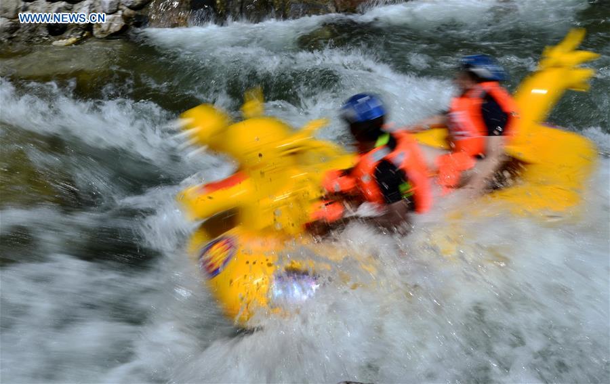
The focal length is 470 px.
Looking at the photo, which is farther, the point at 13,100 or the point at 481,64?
the point at 13,100

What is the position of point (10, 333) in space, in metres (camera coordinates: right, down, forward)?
(-1.60, 0.77, 2.55)

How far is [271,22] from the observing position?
22.0 feet

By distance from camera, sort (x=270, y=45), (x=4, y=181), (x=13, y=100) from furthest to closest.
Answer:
(x=270, y=45) > (x=13, y=100) > (x=4, y=181)

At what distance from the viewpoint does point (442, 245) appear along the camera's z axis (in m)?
2.79

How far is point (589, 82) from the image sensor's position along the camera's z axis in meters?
5.03

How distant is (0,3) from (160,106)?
3806 mm

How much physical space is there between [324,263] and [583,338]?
1440 mm

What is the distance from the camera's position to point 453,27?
639 centimetres

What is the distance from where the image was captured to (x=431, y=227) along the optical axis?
281 cm

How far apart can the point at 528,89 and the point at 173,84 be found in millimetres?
3847

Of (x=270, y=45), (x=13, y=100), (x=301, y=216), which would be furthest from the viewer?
(x=270, y=45)

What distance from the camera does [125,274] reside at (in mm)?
3193

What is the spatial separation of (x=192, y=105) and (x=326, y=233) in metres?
3.11

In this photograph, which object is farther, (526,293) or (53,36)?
(53,36)

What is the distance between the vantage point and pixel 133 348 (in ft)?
8.66

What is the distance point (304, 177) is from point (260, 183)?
0.25 metres

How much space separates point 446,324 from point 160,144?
3.45 metres

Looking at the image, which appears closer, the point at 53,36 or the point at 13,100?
the point at 13,100

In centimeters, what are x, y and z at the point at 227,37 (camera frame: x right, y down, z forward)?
(-106, -212, 644)

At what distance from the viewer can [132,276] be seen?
3.19 meters

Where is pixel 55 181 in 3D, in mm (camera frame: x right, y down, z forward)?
(-2053, -89, 3871)

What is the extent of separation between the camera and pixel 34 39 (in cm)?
654
